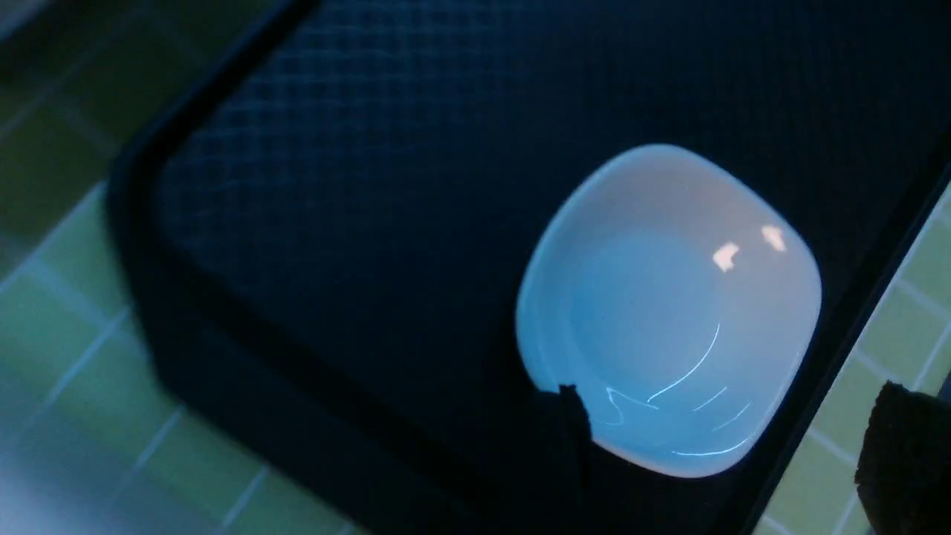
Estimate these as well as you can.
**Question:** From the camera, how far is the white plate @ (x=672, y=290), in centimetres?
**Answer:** 31.6 centimetres.

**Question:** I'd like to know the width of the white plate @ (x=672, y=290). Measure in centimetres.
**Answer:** 12.5 centimetres.

